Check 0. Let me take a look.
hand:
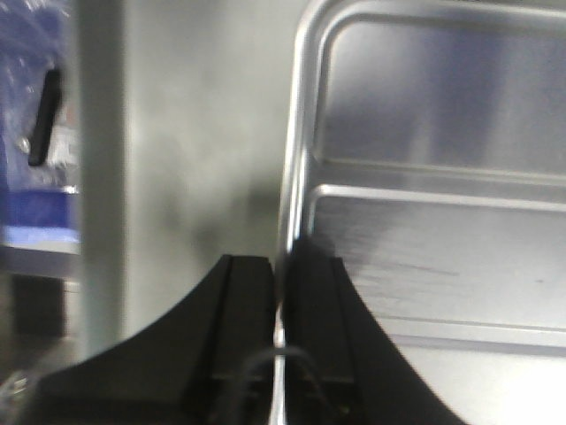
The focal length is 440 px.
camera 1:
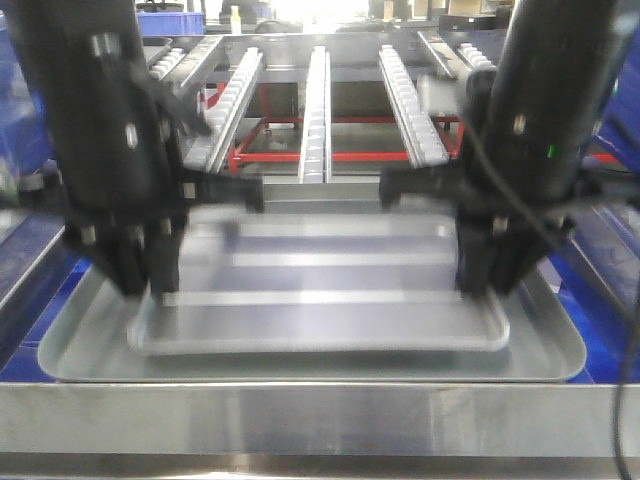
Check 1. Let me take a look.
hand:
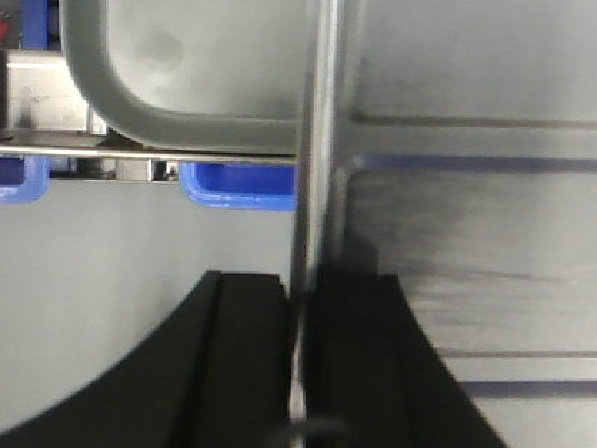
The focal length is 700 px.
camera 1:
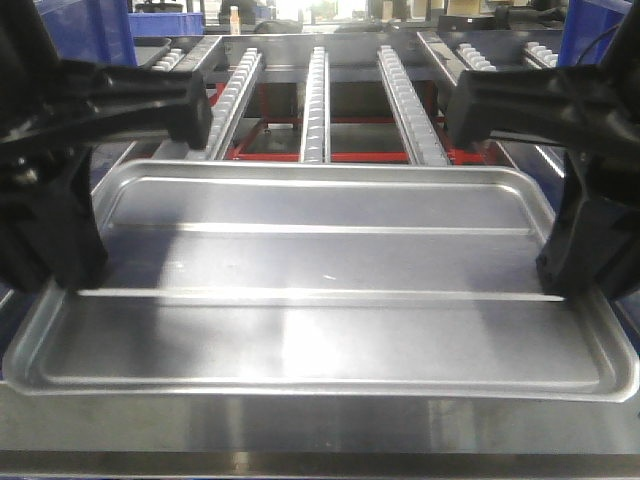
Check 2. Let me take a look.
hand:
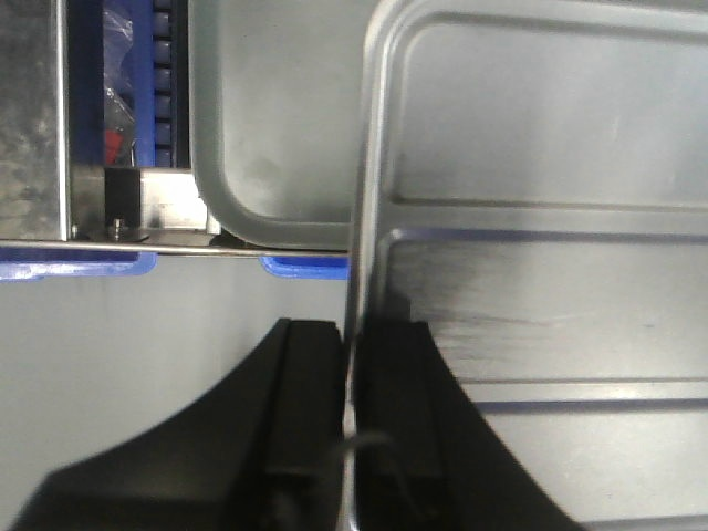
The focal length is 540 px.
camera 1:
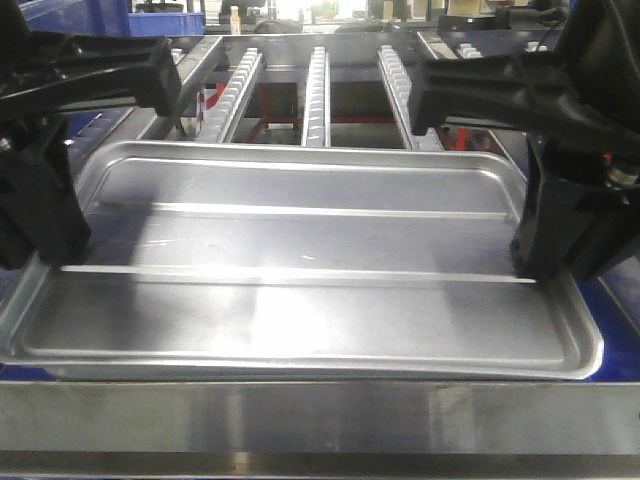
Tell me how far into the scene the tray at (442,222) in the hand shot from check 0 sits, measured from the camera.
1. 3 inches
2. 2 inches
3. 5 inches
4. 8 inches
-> 3. 5 inches
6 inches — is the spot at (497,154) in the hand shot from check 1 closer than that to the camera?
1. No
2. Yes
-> 2. Yes
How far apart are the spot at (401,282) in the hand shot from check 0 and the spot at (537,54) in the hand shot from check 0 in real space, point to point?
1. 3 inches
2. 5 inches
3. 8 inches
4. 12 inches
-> 1. 3 inches
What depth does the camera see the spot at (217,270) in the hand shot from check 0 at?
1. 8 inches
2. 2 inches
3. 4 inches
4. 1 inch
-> 3. 4 inches
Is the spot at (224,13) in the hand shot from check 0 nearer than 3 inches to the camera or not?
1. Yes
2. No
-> 2. No
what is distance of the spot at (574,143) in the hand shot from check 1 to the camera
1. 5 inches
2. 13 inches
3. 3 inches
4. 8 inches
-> 1. 5 inches
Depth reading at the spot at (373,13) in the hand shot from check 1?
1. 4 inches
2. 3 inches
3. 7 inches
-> 1. 4 inches
